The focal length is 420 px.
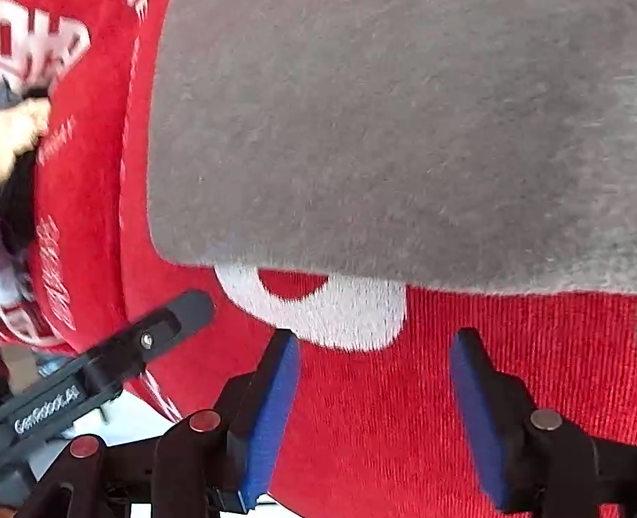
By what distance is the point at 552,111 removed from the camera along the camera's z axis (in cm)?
9.0

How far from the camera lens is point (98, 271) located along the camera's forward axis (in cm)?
47.9

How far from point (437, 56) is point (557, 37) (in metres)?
0.036

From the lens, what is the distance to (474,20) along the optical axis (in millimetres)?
99

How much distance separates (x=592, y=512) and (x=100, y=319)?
562 mm

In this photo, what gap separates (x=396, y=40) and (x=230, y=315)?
181 millimetres

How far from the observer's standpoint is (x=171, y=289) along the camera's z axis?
31.4 centimetres

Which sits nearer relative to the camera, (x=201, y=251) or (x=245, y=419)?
(x=245, y=419)

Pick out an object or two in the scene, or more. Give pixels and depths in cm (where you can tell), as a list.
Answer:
- grey garment [520,40]
- red cloth [588,366]: 11.3 cm

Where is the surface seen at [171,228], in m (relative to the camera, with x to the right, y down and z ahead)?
(-0.079, -0.016, 0.216)

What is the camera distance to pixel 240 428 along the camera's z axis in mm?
80

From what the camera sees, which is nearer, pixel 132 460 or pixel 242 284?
pixel 132 460

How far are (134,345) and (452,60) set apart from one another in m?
0.148

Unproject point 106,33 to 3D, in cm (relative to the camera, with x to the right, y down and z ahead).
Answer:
(-27.6, -27.1, 42.1)

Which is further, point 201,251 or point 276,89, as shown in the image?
point 201,251

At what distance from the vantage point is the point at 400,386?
0.553 ft

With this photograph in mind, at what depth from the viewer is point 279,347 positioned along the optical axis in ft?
0.363

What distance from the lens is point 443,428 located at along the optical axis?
15.8 centimetres
